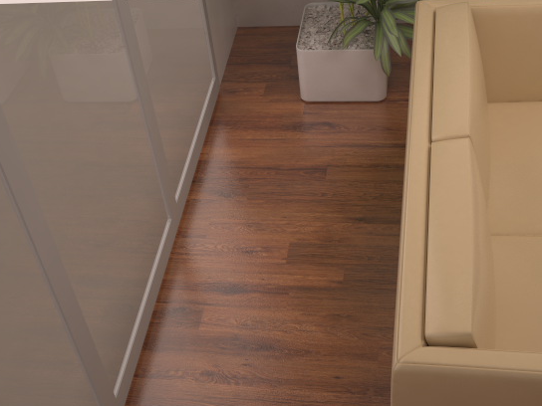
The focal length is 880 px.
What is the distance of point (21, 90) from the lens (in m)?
2.34

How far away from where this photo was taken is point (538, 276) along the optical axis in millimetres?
2970

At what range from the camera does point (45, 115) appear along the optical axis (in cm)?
249

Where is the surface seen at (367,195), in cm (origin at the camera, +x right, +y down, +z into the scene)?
(42, -3, 393)

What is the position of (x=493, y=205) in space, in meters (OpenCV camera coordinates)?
(0.80, 0.01, 3.25)

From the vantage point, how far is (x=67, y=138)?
8.69ft

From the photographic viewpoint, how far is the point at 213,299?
357 centimetres

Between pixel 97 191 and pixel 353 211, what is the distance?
52.9 inches

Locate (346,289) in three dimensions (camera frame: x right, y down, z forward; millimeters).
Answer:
(299, 347, 3549)

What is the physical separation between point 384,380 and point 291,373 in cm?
34

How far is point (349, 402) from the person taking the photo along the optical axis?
3160 mm

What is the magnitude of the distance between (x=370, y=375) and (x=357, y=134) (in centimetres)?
139

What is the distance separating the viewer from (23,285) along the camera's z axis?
93.2 inches

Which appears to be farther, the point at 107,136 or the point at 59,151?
the point at 107,136

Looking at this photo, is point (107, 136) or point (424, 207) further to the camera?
point (107, 136)

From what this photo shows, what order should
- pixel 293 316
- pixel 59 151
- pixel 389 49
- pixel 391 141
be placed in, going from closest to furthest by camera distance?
pixel 59 151
pixel 293 316
pixel 391 141
pixel 389 49

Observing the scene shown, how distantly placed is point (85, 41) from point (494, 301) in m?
1.50

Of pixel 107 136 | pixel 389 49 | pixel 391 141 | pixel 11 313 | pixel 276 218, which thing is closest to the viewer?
pixel 11 313

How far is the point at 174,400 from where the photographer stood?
3.23 metres

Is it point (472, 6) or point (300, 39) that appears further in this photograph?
point (300, 39)

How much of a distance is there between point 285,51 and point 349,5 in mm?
665

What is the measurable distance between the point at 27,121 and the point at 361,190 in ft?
6.28

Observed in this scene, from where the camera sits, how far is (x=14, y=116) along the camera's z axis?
230 centimetres
